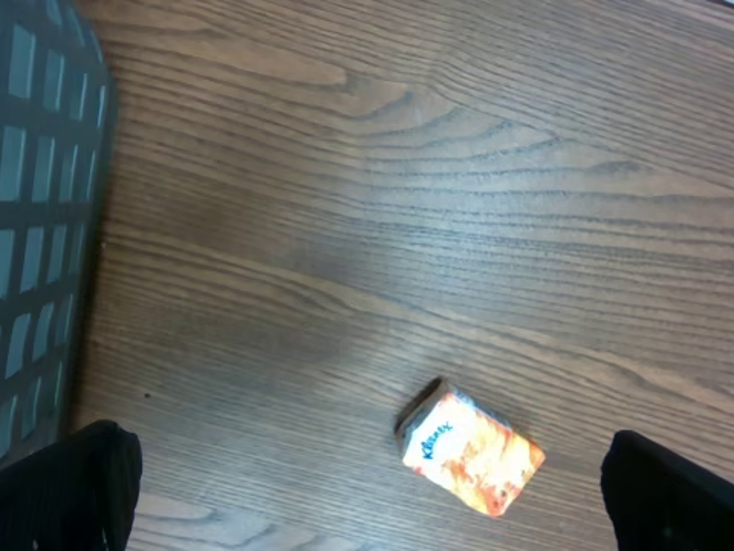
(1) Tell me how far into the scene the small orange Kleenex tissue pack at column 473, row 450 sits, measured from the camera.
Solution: 294 mm
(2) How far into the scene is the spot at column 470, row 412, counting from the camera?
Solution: 293 mm
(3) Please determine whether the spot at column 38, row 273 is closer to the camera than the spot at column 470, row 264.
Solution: yes
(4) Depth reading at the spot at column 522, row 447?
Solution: 296 mm
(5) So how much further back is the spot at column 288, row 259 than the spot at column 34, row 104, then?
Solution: 118 mm
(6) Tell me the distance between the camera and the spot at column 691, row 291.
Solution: 317 mm
